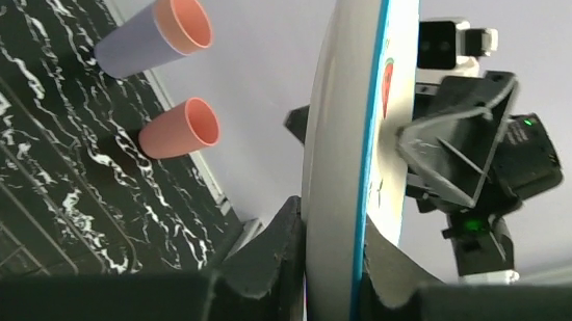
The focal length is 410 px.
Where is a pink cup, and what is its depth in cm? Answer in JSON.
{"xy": [185, 129], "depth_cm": 58.3}
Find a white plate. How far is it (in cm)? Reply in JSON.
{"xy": [355, 172], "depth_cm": 9.4}
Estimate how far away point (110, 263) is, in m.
0.510
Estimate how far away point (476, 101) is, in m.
0.271
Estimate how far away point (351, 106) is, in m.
0.095
